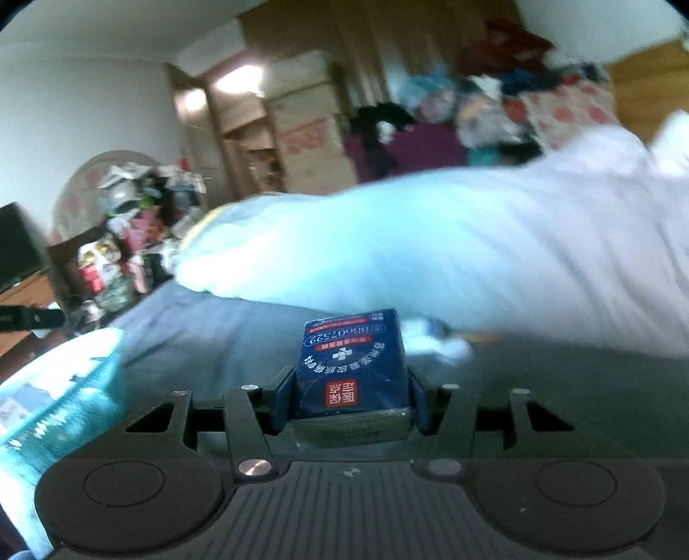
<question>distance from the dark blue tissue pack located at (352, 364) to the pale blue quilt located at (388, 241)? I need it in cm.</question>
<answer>~35.4 cm</answer>
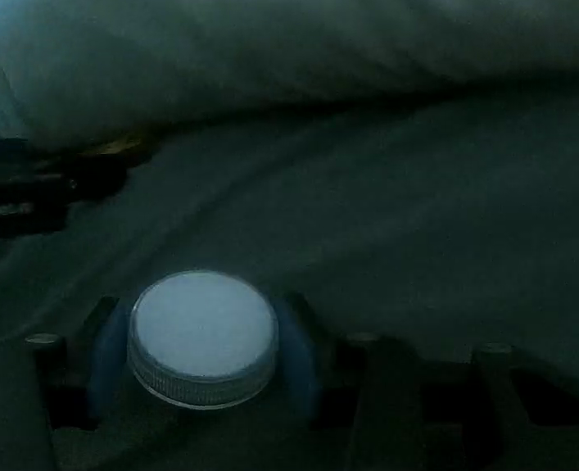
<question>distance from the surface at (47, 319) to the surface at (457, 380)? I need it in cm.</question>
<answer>~14.2 cm</answer>
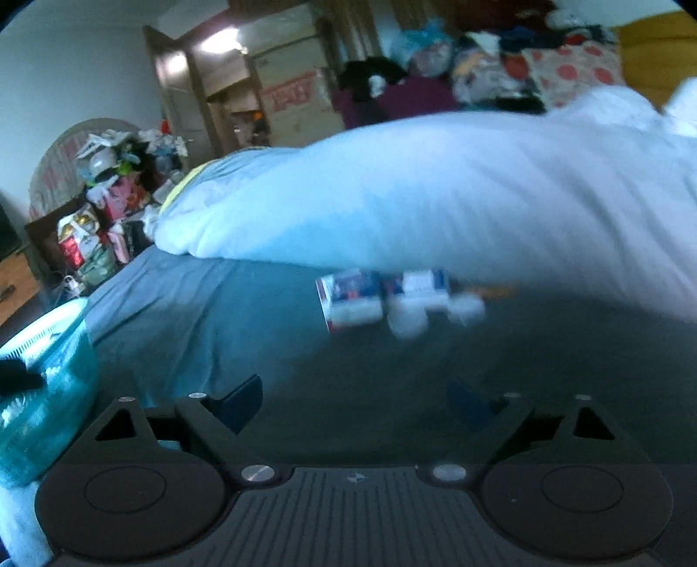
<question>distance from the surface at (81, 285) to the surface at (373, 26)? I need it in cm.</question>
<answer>~216.2 cm</answer>
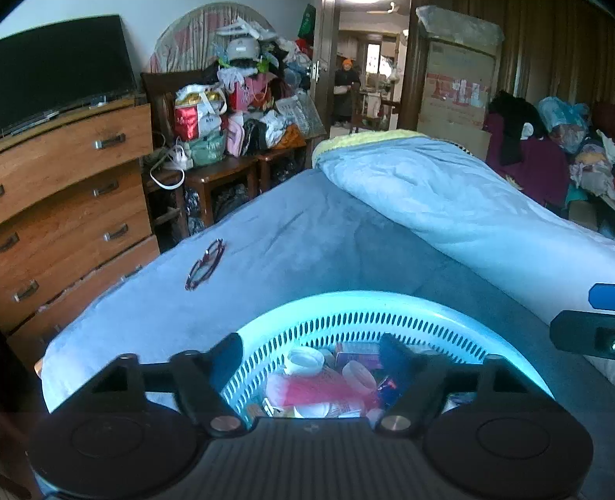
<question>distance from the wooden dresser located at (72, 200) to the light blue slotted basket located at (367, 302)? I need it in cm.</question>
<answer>~100.5 cm</answer>
